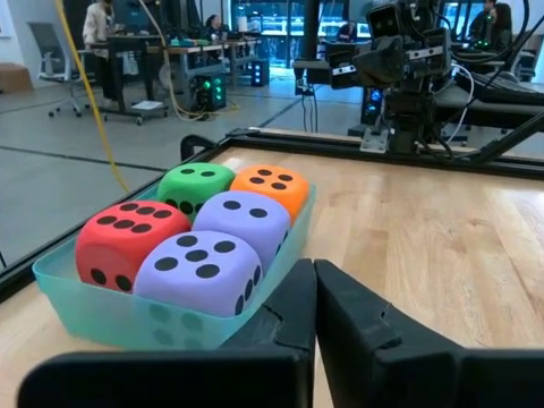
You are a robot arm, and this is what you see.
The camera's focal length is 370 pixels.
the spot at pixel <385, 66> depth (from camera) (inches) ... 20.6
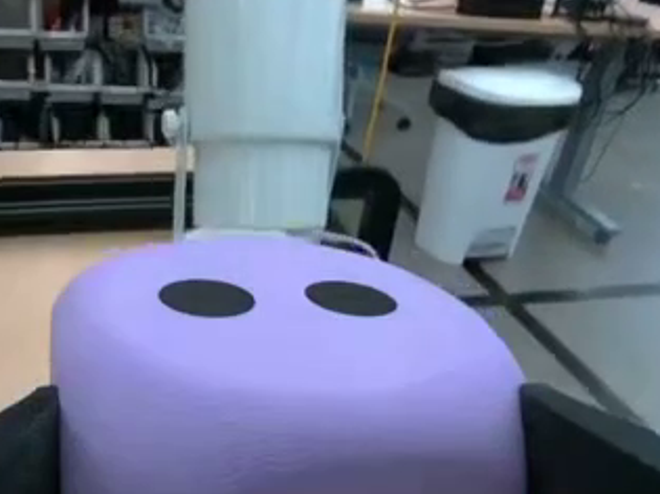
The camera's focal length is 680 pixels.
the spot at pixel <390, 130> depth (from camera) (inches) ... 148.0
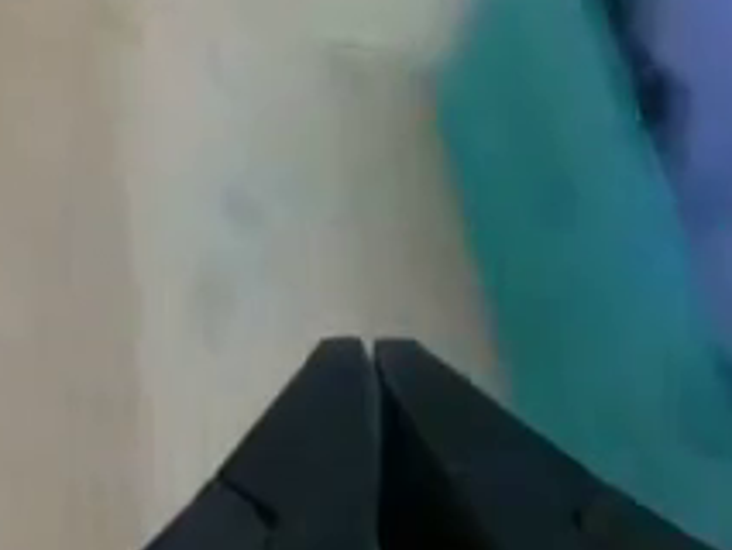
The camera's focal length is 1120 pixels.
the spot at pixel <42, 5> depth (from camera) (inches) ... 9.3
